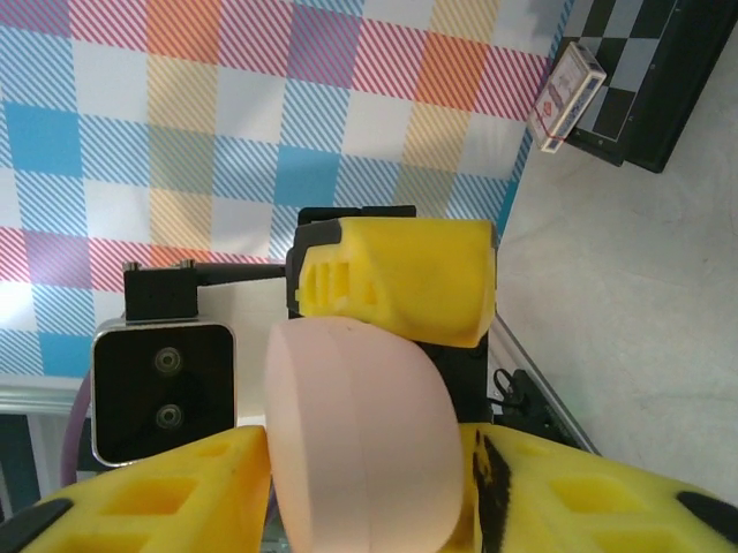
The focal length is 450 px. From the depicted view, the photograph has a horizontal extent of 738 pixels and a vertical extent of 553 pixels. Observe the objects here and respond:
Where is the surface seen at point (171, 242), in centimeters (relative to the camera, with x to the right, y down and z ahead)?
(-28.9, -5.4, 67.9)

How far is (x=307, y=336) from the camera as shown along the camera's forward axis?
0.077 m

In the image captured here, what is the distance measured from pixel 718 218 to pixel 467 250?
0.344m

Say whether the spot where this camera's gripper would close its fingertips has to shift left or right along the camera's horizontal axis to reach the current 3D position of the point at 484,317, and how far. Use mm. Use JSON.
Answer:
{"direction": "right", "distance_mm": 22}

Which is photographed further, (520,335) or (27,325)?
(27,325)

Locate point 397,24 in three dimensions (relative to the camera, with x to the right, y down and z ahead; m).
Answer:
(0.044, -0.330, 0.585)

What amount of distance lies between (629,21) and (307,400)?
0.469m

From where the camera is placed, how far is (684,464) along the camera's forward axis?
33.8cm

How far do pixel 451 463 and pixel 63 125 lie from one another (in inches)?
27.89

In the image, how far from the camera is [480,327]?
0.276ft

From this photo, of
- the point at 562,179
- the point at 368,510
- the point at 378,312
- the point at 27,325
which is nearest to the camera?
the point at 368,510

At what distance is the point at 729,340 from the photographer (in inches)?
12.41

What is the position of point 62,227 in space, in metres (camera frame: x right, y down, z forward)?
(-0.439, -0.074, 0.655)

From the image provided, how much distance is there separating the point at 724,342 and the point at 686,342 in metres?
0.031

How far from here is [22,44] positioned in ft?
1.816

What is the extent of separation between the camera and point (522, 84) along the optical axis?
63.6 cm

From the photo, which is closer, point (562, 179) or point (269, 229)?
point (562, 179)

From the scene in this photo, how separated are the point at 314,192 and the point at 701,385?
0.509 metres

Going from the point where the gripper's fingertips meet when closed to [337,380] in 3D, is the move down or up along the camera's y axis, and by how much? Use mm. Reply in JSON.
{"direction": "up", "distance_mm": 19}

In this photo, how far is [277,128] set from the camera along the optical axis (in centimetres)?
62.4

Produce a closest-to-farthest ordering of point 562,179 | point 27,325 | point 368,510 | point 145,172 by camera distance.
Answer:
point 368,510, point 562,179, point 145,172, point 27,325

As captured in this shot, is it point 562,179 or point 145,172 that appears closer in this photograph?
point 562,179

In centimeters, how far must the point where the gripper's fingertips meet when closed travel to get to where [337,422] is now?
3.1

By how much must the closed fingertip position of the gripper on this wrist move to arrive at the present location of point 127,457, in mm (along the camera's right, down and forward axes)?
(-72, 19, 41)

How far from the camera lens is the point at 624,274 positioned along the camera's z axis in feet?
1.379

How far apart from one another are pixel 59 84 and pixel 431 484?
70.5 cm

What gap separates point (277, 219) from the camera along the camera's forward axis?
679 mm
